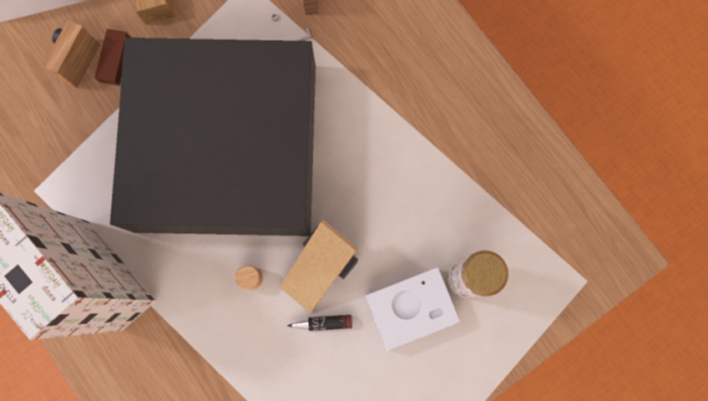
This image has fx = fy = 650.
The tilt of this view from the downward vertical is 9°.
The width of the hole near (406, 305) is 3.8 cm.
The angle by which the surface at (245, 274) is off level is 0°.
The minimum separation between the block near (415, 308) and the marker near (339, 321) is 2.6 cm.
